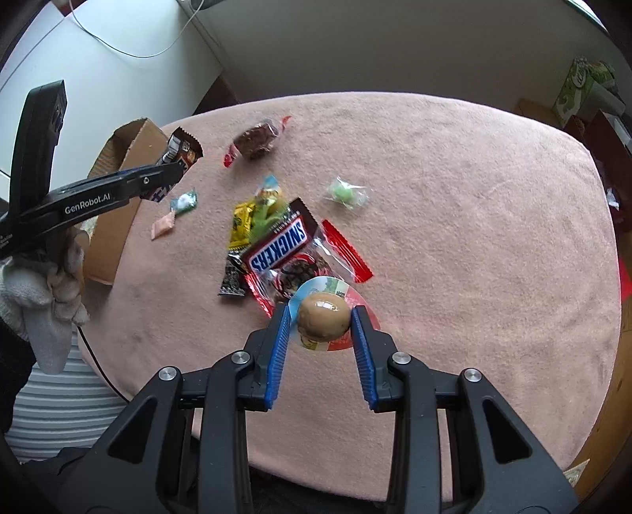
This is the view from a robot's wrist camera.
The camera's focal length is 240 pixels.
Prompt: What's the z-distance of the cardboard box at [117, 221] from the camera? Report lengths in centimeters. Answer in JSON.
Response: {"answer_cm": 25.4}

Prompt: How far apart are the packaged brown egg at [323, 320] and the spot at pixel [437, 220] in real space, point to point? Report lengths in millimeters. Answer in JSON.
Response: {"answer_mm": 130}

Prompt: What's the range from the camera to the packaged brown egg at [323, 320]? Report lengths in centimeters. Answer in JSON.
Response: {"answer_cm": 11.0}

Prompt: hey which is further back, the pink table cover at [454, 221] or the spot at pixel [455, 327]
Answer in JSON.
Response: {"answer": "pink table cover at [454, 221]"}

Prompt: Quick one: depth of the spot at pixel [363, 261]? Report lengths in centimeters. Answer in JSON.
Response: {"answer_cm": 18.6}

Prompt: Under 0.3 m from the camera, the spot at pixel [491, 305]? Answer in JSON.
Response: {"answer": true}

